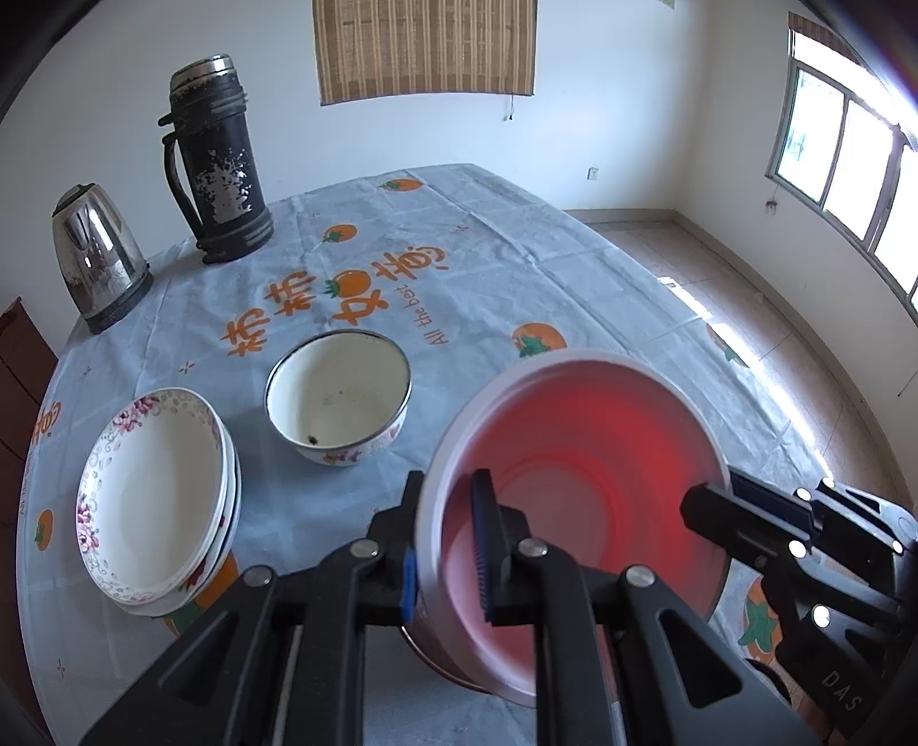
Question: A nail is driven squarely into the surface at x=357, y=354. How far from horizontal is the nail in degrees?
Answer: 24

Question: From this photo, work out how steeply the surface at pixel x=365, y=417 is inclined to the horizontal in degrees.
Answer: 3

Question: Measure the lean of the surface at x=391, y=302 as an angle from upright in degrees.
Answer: 90

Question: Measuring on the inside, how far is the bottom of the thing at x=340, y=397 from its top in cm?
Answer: 5

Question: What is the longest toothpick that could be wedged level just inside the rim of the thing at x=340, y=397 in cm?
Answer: 10

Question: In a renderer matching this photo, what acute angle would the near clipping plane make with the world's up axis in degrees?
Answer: 49

